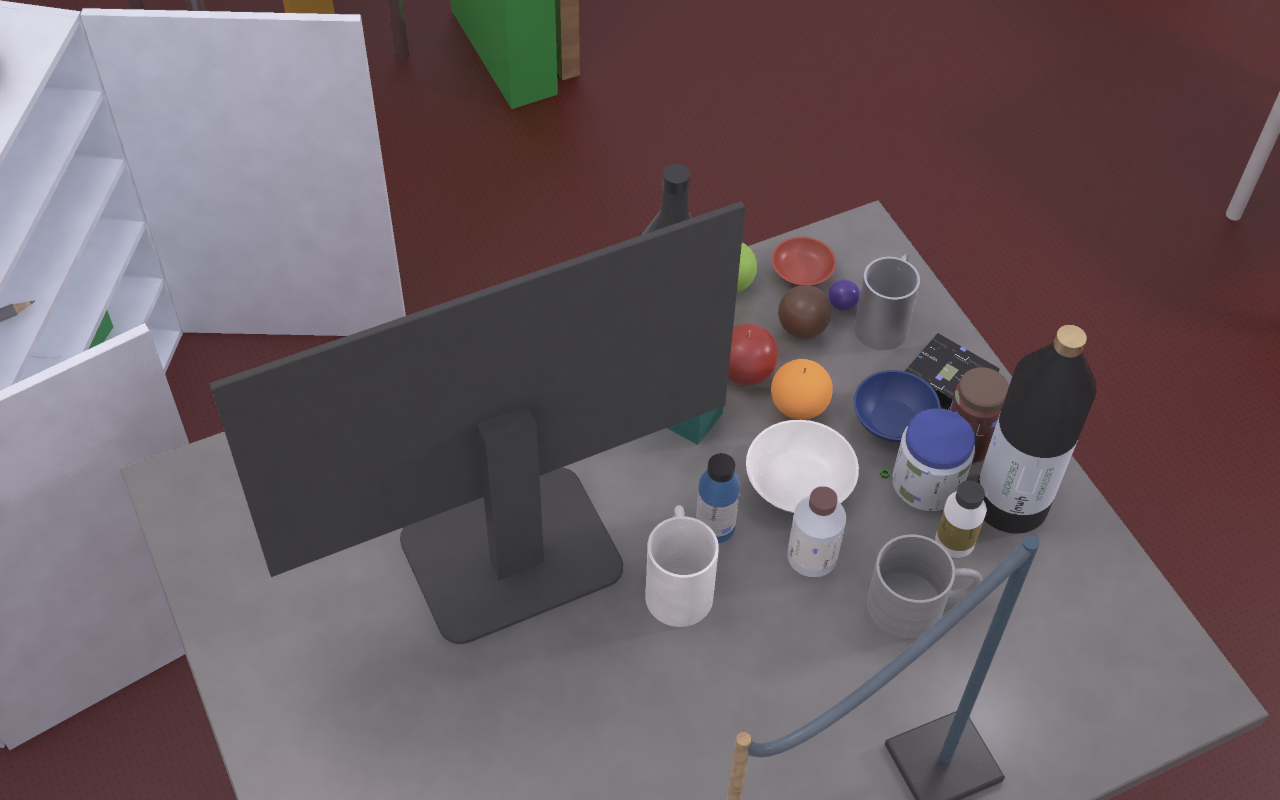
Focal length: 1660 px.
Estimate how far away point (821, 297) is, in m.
2.045
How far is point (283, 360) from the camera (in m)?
1.464
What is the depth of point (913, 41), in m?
3.336
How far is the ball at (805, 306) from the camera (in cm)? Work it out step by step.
Physical size ≈ 6.5 cm
Edge pixels: (805, 285), (805, 338)
Size in pixels = 338 − 285 = 53 px
Distance = focal length × physical size ÷ size in pixels = 1660 × 6.5 ÷ 53 = 203.6 cm
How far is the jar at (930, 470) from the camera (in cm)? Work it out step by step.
Physical size ≈ 11.9 cm
Edge pixels: (920, 508), (948, 410)
Size in pixels = √((948 − 920)² + (508 − 410)²) = 102 px
Distance = focal length × physical size ÷ size in pixels = 1660 × 11.9 ÷ 102 = 193.7 cm
